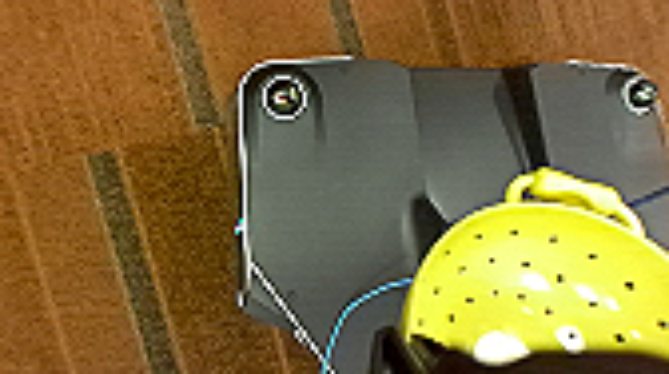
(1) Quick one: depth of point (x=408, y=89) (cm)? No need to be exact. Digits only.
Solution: 49
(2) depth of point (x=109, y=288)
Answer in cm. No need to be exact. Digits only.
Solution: 64
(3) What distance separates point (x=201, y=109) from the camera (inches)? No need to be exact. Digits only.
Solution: 27
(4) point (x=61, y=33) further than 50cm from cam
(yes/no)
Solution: yes
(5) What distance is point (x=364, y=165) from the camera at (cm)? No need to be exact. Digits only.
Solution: 46
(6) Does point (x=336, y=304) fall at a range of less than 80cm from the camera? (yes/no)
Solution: yes
